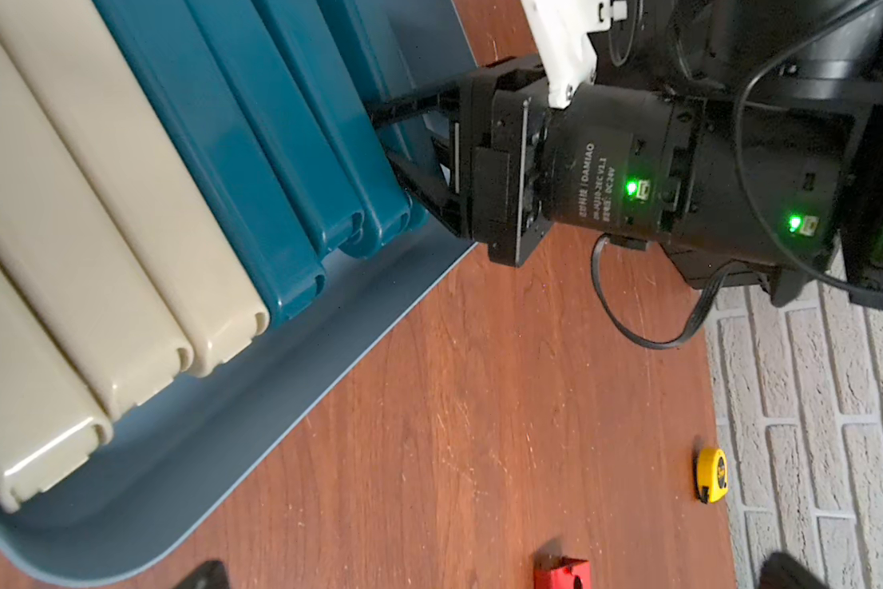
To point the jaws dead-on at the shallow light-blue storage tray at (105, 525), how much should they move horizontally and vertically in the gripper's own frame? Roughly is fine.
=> Left by 12 centimetres / down by 5 centimetres
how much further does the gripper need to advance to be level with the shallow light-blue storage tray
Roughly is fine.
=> About 5 centimetres
